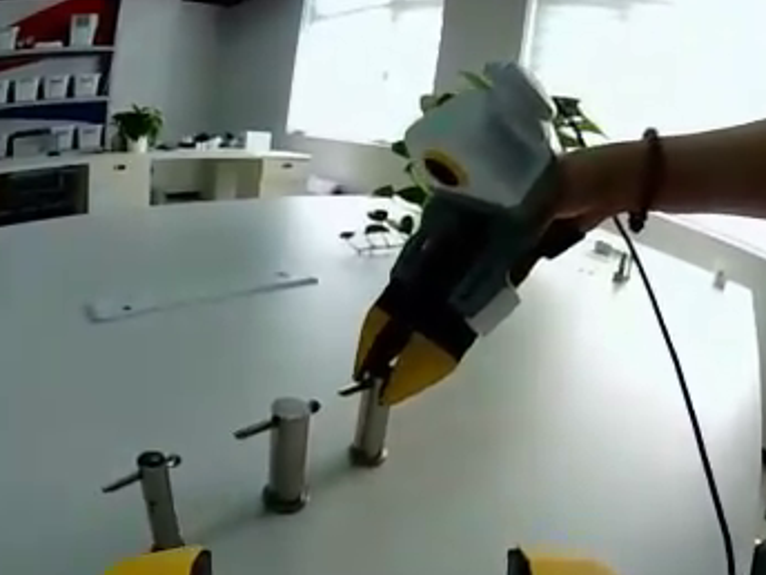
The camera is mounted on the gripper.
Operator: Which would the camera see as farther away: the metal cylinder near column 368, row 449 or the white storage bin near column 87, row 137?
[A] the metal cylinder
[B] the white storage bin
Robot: [B]
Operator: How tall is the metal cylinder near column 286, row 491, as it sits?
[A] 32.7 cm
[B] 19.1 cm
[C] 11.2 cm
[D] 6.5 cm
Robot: [D]
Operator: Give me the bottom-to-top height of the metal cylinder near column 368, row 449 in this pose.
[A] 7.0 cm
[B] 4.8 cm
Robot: [B]
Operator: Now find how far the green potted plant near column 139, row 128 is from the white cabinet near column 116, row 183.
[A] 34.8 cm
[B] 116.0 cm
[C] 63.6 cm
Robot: [C]
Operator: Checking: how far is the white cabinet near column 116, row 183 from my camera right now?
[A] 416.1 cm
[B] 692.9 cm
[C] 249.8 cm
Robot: [C]
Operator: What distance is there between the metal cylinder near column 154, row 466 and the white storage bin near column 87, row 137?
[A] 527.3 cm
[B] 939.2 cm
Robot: [A]
